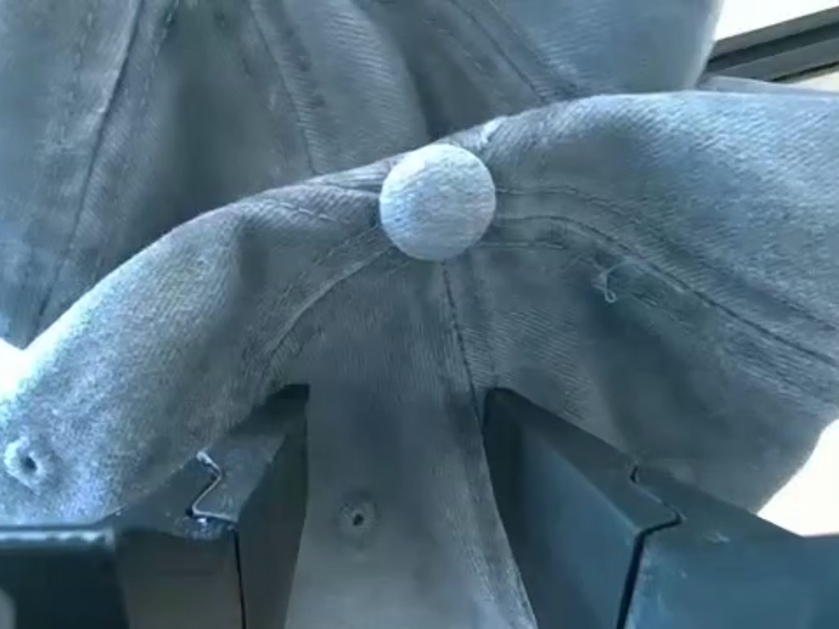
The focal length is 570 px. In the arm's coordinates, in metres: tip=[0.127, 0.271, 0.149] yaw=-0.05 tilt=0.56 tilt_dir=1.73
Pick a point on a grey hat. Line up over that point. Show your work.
Grey hat: pixel (495, 299)
Where the gripper would land: (409, 418)
Offset right in the picture: about 0.016 m
Offset up in the picture: about 0.020 m
Picture right, in the arm's axes = (cos(yaw), sin(yaw)) = (cos(-0.05), sin(-0.05)) = (0.999, -0.050)
Picture up, in the arm's axes = (-sin(yaw), cos(yaw)) = (0.050, 0.999)
Move = offset right * picture right + offset up * picture up = 0.016 * (0.999, -0.050) + 0.020 * (0.050, 0.999) = (0.017, 0.019) m
New position = tip + move = (0.127, 0.271) + (0.017, 0.019) = (0.144, 0.290) m
Distance to move = sqrt(0.017^2 + 0.019^2) = 0.025 m
Already lined up (within 0.02 m)? 0.025 >= 0.02, so no
